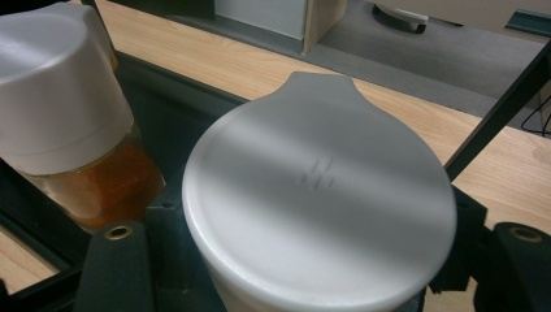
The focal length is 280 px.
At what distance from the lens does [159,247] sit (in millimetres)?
76

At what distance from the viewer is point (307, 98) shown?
9.7 cm

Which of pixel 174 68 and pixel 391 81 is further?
pixel 391 81

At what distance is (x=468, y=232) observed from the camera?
0.077 meters

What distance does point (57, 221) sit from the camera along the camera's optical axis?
9.51 inches

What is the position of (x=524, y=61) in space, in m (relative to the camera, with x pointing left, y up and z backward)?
(-1.535, 0.582, -1.730)

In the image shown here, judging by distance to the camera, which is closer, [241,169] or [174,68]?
[241,169]

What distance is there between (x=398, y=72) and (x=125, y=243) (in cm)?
180.1

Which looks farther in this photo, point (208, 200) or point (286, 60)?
point (286, 60)

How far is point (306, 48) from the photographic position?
173.3cm

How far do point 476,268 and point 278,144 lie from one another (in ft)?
0.210

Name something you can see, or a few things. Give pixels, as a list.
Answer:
- orange-filled jar (72, 130)

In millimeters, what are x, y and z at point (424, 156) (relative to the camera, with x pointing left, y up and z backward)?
(-43, 0, -82)

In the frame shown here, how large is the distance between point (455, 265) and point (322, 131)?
5.3cm

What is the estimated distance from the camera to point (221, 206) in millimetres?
69

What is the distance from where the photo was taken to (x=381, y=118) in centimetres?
9.1

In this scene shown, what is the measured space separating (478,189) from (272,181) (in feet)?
0.937

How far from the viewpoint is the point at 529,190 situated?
0.276 meters
